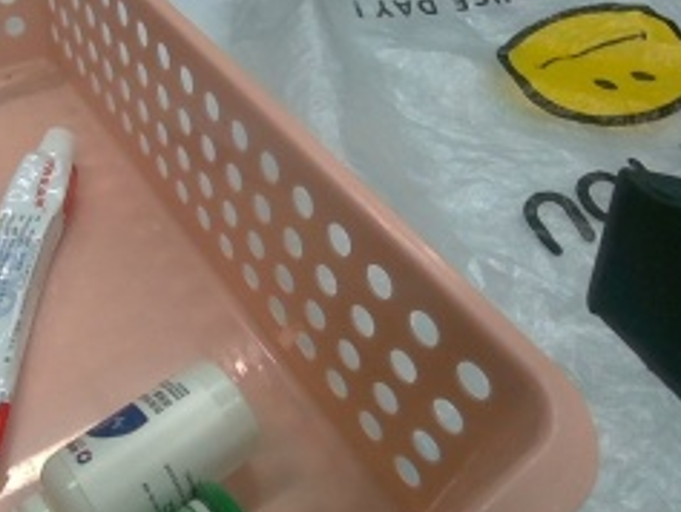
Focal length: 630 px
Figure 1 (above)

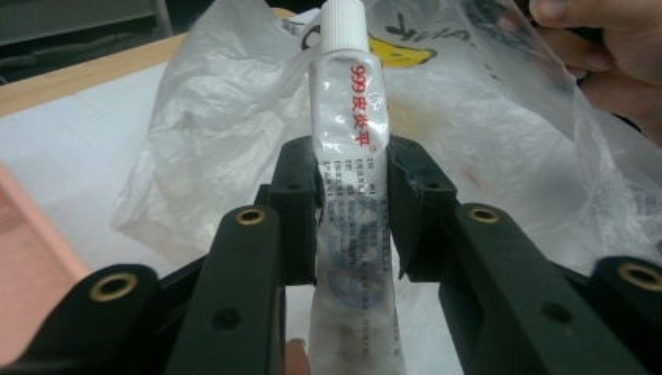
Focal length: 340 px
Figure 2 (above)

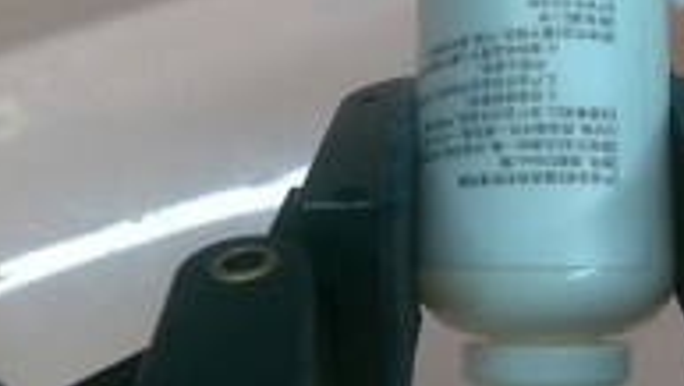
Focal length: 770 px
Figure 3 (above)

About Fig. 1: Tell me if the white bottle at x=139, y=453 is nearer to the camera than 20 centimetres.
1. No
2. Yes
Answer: 2
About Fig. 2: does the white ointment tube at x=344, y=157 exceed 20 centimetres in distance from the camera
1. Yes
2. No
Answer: 2
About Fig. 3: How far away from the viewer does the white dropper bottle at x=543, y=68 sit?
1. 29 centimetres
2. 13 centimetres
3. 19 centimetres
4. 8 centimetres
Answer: 4
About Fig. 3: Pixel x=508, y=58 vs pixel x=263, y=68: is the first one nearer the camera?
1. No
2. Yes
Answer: 2
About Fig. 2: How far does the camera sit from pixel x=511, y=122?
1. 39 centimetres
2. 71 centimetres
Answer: 1
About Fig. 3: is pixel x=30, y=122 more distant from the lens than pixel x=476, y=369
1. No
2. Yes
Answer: 2
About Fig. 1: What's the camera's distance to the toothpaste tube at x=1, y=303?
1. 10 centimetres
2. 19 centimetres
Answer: 2
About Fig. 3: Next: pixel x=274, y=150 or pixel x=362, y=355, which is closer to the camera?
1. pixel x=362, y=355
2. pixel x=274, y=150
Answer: 1
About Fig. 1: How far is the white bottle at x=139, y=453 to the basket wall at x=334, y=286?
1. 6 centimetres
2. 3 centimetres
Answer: 1
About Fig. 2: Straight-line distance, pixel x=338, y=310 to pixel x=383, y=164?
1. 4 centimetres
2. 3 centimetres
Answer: 1
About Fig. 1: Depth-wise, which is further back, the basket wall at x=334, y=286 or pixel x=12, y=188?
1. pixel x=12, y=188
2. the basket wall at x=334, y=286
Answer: 1
